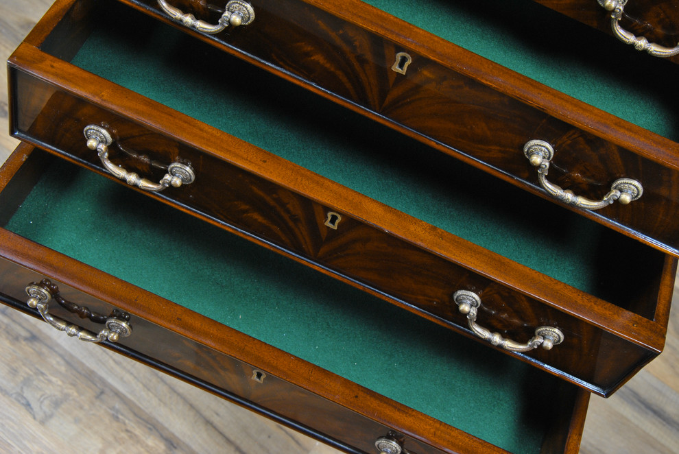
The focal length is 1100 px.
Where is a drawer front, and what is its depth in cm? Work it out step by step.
Position in the image: (348, 238)
Endpoints: (16, 94), (650, 358)
Apparent size = sqrt((650 - 16)^2 + (358 - 94)^2) = 687 px
Real size: about 66.8 cm
Depth = focal length * real size / apparent size = 1100 * 66.8 / 687 = 107.0 cm
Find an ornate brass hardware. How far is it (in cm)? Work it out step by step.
Position in the image: (567, 196)
Endpoints: (523, 152), (633, 200)
Apparent size = sqrt((633 - 523)^2 + (200 - 152)^2) = 120 px
Real size: about 11.2 cm
Depth = focal length * real size / apparent size = 1100 * 11.2 / 120 = 102.7 cm
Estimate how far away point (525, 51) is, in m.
1.22
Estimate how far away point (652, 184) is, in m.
1.02
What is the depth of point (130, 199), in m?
1.25
